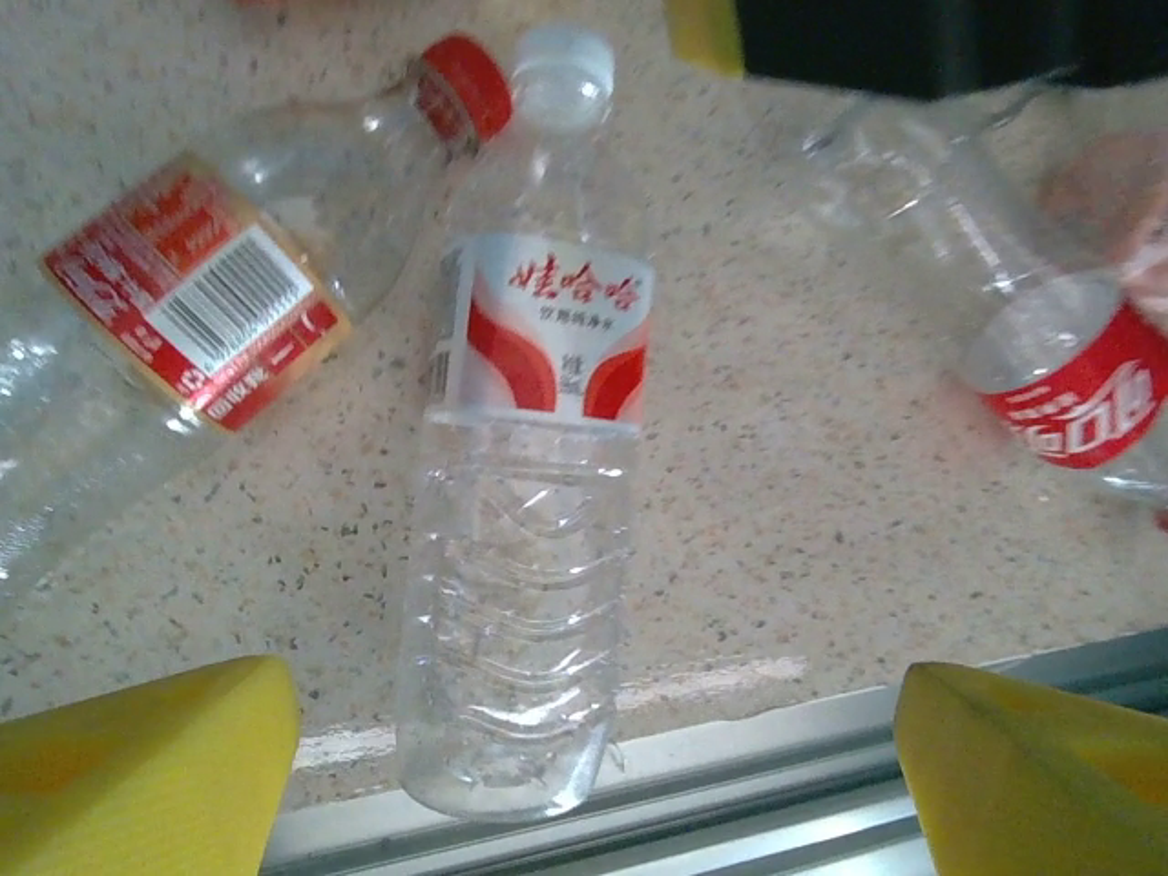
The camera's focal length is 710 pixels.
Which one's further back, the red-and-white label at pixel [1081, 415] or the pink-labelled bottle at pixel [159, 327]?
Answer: the red-and-white label
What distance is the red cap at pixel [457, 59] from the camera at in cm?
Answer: 20.1 centimeters
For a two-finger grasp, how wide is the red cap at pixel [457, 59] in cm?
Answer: 2.5 centimeters
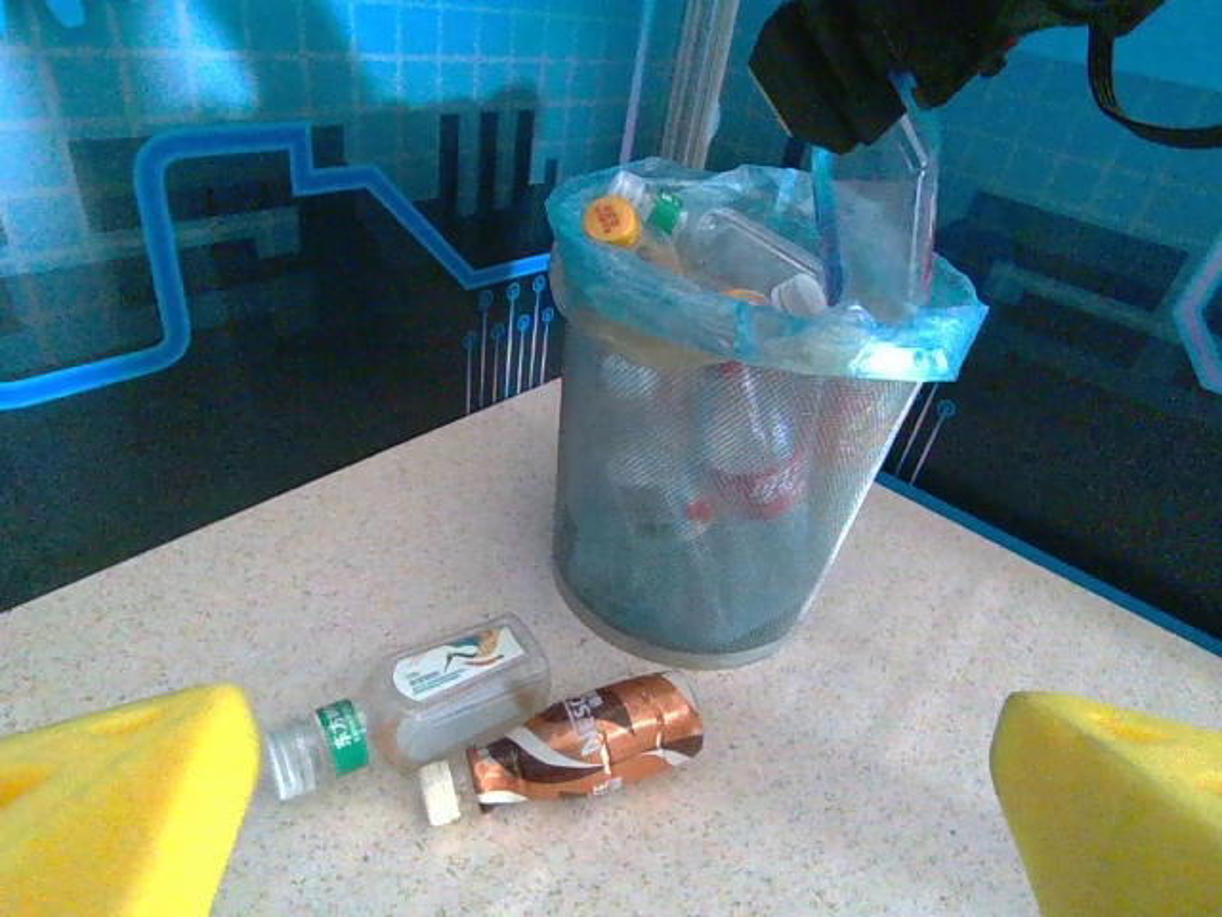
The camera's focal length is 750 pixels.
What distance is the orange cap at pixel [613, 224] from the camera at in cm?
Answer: 41.1 centimeters
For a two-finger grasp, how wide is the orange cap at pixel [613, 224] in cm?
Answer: 3.0 centimeters
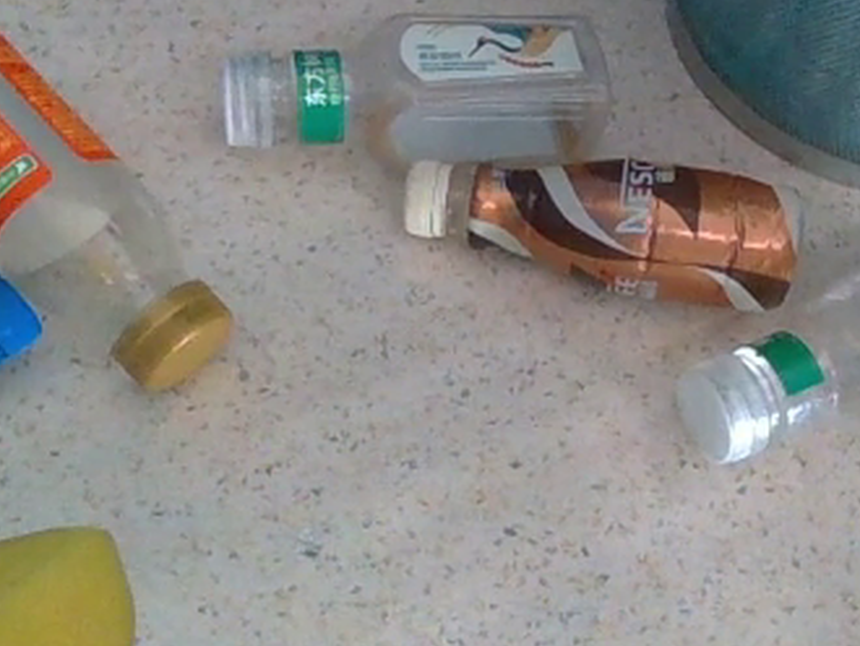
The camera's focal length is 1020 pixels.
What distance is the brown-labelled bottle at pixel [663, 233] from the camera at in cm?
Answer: 40.8 centimeters
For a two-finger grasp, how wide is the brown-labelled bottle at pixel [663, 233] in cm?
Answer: 5.0 centimeters
